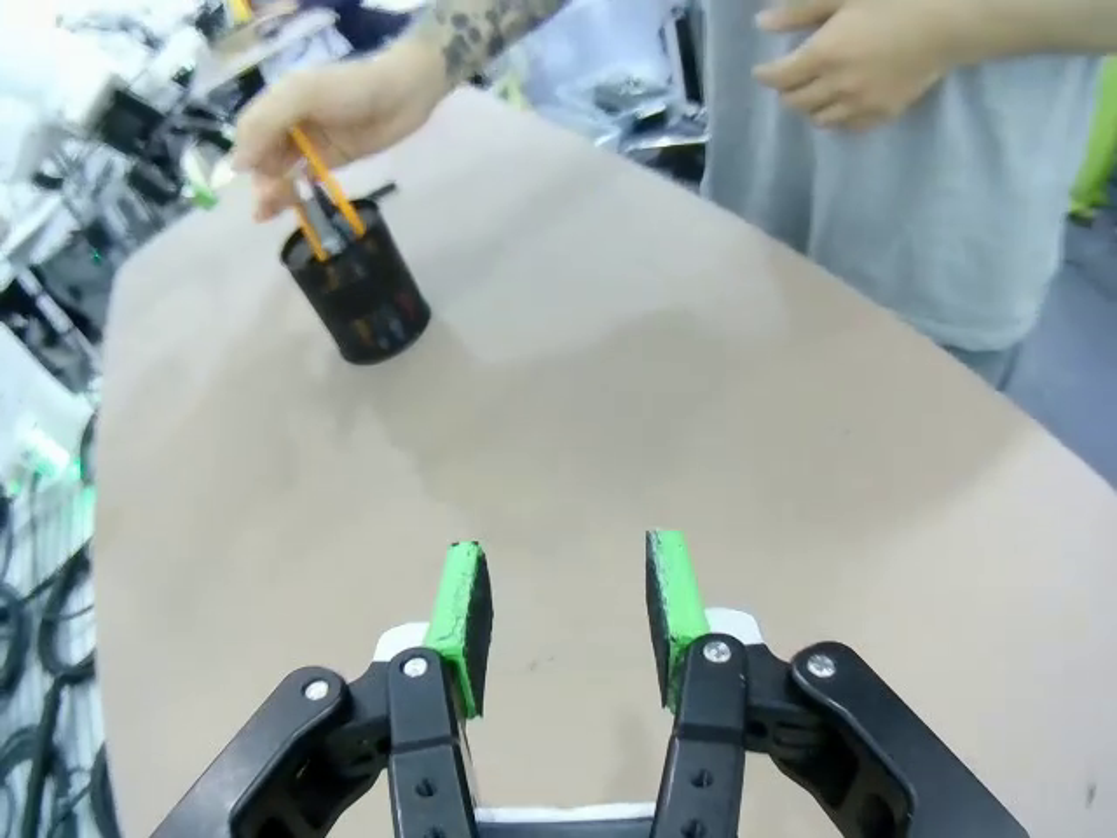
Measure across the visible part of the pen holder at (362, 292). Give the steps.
True size ≈ 7.3 cm
Edge pixels: (314, 310), (404, 262)
Size in the image = √((404 - 314)² + (310 - 262)²) = 102 px
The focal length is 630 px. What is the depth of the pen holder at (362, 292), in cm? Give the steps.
Distance from the camera = focal length × true size / size in the image = 630 × 7.3 / 102 = 45.1 cm
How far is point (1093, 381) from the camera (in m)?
1.136
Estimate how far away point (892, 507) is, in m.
0.292
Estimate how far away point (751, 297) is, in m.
0.407
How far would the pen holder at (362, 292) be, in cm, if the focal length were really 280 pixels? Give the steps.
Distance from the camera = focal length × true size / size in the image = 280 × 7.3 / 102 = 20.0 cm
